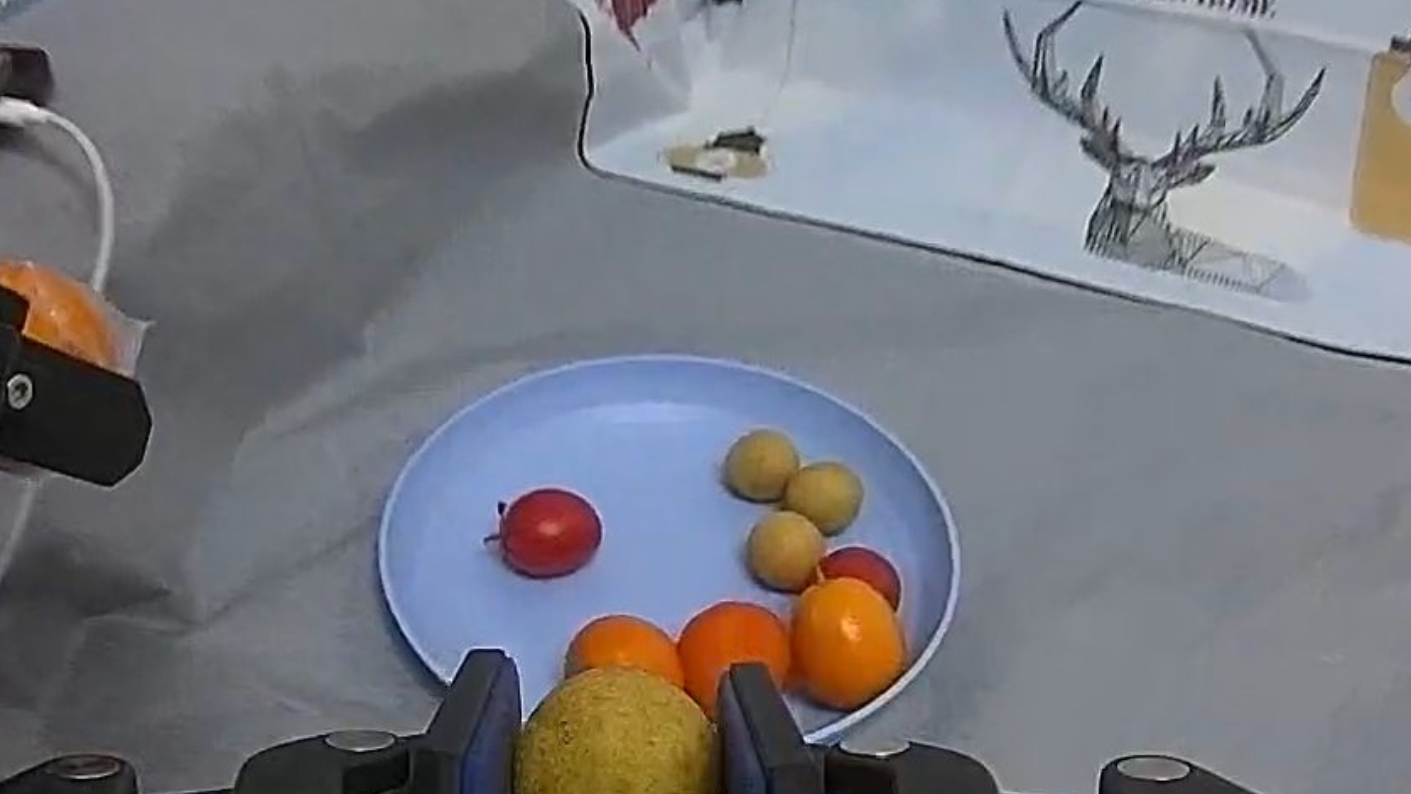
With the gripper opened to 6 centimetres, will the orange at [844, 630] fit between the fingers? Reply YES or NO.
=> YES
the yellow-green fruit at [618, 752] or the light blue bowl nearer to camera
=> yellow-green fruit
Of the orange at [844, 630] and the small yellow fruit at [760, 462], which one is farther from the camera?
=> small yellow fruit
